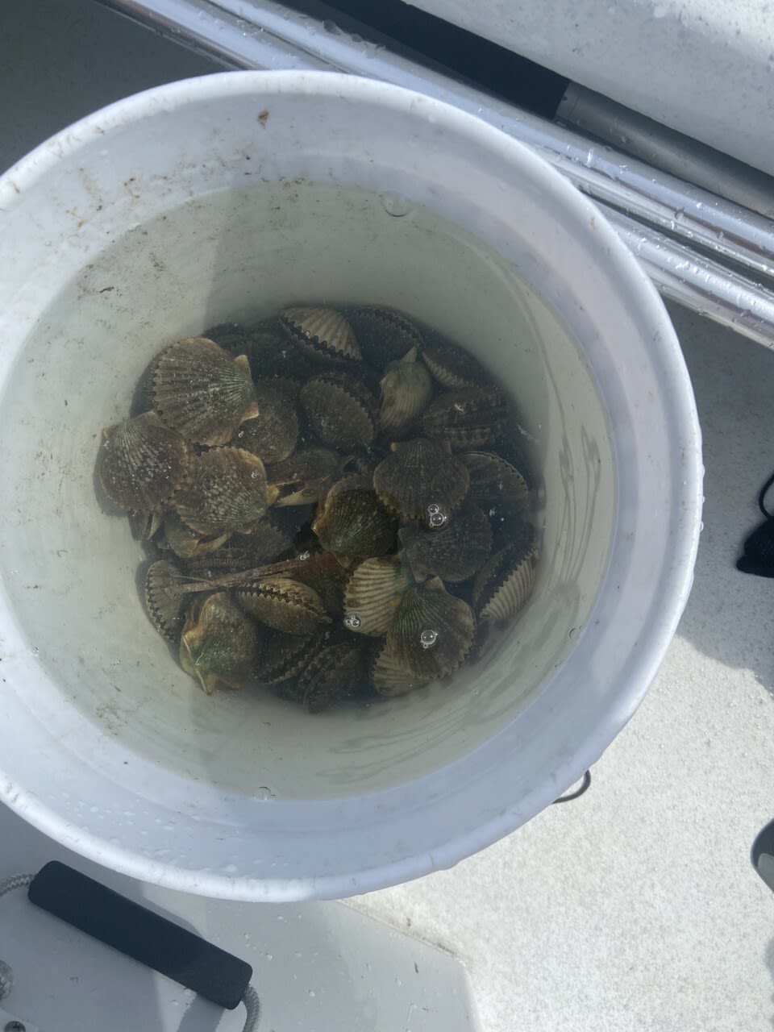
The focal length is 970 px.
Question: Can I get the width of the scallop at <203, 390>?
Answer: About 6.0 cm.

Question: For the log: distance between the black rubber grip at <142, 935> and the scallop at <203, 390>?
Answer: About 29.0 cm.

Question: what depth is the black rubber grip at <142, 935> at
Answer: About 49.2 cm.

